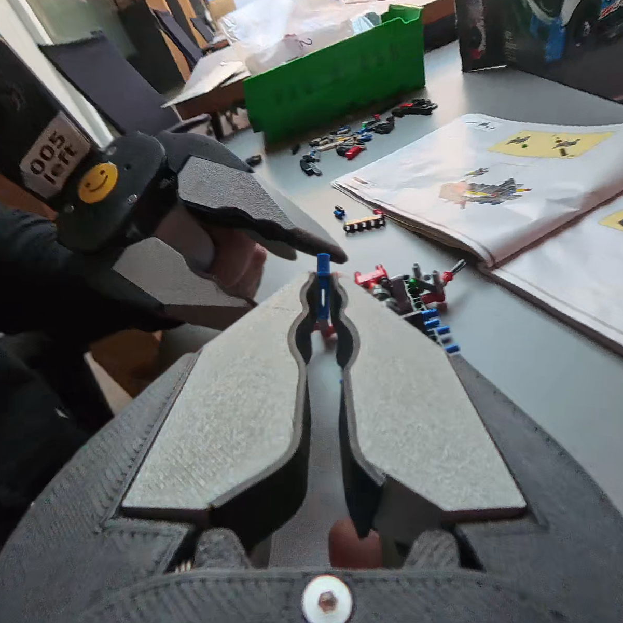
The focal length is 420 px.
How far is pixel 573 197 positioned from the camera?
28.9cm

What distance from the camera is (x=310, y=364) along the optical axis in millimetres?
276

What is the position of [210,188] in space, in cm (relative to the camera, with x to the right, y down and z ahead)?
(-5.0, -5.9, 20.7)

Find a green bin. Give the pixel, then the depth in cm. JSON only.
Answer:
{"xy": [339, 82], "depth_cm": 64.4}

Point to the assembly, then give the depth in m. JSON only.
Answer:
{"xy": [412, 290], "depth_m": 0.284}

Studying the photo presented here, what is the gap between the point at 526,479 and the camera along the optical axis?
0.222 ft

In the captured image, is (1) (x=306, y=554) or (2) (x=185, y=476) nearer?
(2) (x=185, y=476)

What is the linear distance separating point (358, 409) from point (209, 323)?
120 millimetres

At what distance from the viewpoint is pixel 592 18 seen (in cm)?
41.0

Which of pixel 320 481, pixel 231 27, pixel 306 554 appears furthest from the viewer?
pixel 231 27

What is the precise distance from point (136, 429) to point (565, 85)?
0.59 metres

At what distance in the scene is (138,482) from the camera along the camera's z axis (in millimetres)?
68

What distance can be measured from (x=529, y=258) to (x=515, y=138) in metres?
0.21

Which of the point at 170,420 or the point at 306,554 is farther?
the point at 306,554

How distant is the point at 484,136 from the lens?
450mm

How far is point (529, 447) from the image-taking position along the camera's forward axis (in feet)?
0.24

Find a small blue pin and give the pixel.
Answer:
[322, 292]

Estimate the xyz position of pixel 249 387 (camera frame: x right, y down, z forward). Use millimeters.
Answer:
(-13, 16, 87)

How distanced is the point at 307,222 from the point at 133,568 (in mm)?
150

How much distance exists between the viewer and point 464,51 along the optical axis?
0.63 metres
